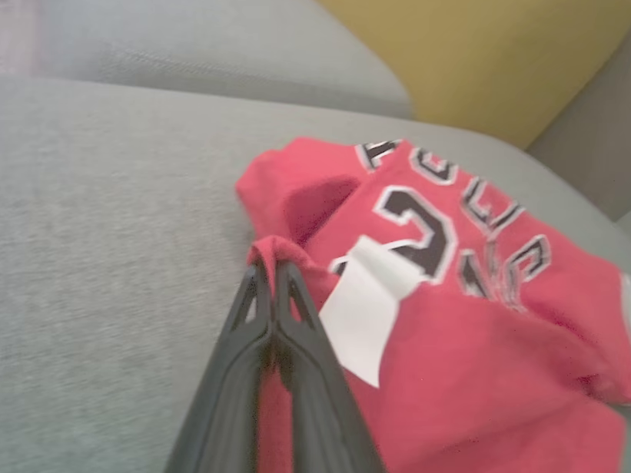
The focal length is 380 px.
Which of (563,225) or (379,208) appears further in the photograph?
(563,225)

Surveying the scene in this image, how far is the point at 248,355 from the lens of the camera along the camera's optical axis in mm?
71

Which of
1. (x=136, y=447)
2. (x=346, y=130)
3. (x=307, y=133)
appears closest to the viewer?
(x=136, y=447)

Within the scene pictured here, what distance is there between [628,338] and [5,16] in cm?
146.1

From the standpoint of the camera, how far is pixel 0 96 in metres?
0.204

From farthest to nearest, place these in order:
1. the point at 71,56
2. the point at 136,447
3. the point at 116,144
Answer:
the point at 71,56, the point at 116,144, the point at 136,447

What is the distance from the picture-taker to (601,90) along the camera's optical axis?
79.0 cm

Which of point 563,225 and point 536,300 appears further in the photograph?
point 563,225

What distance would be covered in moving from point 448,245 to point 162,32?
43.8 centimetres

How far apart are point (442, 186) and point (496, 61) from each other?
595 millimetres

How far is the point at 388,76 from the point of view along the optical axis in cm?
69.2

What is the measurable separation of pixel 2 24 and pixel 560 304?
1.362m

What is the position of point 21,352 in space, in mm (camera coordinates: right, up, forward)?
(-100, -40, 116)

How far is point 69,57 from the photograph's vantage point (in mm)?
421

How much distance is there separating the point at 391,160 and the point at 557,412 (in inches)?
5.44

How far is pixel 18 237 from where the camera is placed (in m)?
0.143

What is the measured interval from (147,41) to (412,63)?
519 millimetres

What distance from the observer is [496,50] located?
25.79 inches

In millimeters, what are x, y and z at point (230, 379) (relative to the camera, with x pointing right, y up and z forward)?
(-15, -26, 66)

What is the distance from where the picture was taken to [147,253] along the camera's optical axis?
164mm

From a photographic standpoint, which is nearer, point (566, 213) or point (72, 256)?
point (72, 256)

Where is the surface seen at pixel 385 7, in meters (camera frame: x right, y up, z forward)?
(0.145, 0.479, 0.807)

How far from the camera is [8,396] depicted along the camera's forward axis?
0.106 m
